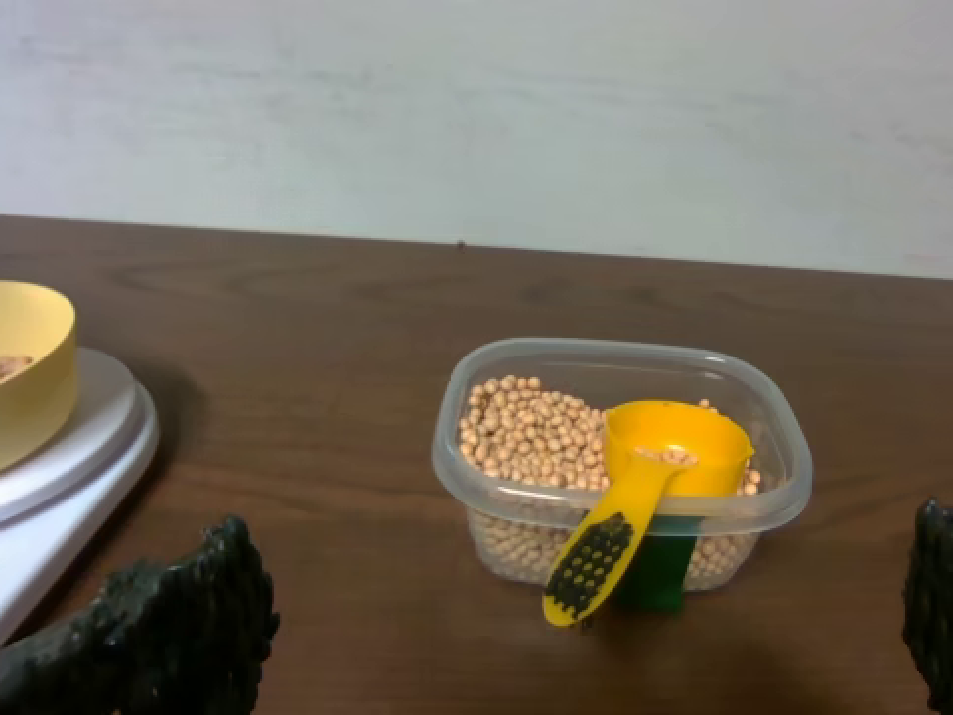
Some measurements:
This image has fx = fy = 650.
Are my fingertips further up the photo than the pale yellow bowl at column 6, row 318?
No.
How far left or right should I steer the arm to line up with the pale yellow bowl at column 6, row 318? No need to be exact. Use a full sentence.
Lining my fingers up with the pale yellow bowl at column 6, row 318 takes a sideways move of 274mm to the left.
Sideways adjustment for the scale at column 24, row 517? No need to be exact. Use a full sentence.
Lining my fingers up with the scale at column 24, row 517 takes a sideways move of 229mm to the left.
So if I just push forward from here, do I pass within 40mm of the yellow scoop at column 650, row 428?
no
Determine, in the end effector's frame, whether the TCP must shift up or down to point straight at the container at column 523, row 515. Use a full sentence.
To aim directly at the container at column 523, row 515, the end effector must shift, in its own frame, down.
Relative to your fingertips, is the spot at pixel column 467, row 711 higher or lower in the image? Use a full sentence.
In the image, the spot at pixel column 467, row 711 appears lower than the fingertips.
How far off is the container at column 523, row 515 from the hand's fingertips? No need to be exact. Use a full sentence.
The Euclidean distance from the gripper fingertips to the container at column 523, row 515 is 146mm.
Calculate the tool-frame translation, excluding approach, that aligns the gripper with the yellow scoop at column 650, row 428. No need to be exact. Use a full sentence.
The alignment correction needed for the yellow scoop at column 650, row 428 in the gripper's frame is 36mm to the right and 90mm down.
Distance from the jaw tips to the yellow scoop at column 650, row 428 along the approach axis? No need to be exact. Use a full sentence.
Projected onto the approach axis, the distance from the fingertips to the yellow scoop at column 650, row 428 comes to 197mm.
